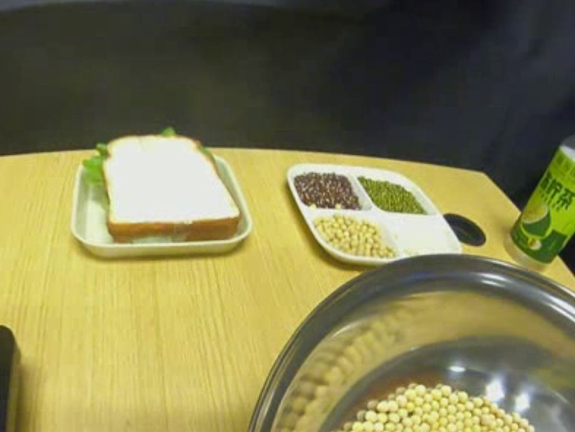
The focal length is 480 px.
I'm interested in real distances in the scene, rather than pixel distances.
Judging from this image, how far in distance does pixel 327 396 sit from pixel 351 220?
0.772ft

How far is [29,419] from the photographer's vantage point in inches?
8.07

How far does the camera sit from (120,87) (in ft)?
1.655

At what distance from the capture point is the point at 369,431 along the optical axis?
0.699 feet

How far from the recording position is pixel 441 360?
248 millimetres

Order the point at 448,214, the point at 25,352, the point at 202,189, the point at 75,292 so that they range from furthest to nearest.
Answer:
1. the point at 448,214
2. the point at 202,189
3. the point at 75,292
4. the point at 25,352

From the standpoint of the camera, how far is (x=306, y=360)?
17.3cm

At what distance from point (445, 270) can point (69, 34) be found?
45.6 cm

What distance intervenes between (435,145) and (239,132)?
28.8 centimetres

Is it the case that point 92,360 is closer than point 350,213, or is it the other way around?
point 92,360

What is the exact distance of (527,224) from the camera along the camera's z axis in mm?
438

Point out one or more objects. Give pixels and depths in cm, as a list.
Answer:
- worktop (129,343): 27.0 cm

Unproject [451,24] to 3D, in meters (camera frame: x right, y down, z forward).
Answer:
(0.230, -0.309, 0.565)

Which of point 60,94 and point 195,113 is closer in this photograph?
point 60,94

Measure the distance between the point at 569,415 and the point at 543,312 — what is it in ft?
0.260

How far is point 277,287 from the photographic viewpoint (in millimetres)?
345

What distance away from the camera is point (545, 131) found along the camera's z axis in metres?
0.656

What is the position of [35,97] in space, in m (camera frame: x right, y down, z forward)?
(-0.271, -0.172, 0.469)
